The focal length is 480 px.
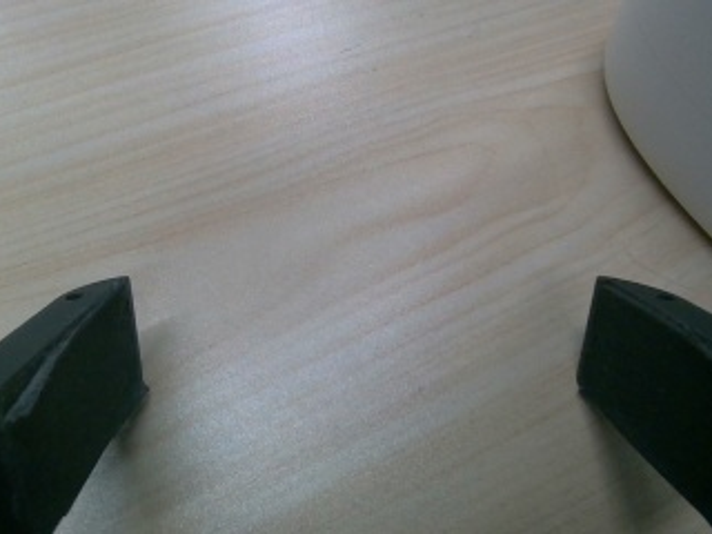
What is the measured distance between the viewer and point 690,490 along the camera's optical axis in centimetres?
7.4

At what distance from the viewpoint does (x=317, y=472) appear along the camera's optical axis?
96 millimetres

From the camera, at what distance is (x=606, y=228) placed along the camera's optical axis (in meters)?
0.129

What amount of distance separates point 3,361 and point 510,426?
93 millimetres

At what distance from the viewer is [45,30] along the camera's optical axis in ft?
0.477

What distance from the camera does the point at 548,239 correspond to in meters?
0.126

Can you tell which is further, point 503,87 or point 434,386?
point 503,87

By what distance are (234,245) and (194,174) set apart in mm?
25

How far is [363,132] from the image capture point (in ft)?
0.450

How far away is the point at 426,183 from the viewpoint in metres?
0.131

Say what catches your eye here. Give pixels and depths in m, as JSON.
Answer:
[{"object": "bin", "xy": [706, 114], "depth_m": 0.118}]

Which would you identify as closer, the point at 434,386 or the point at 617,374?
the point at 617,374

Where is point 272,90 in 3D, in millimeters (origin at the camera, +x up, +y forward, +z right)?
(53, 142, -25)

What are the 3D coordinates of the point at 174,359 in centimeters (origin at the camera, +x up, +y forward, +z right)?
(-2.0, 10.4, -4.0)

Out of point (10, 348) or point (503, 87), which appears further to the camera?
point (503, 87)

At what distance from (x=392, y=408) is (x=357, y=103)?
0.286ft

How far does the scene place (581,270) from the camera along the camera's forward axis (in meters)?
0.123

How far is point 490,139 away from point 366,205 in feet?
0.141
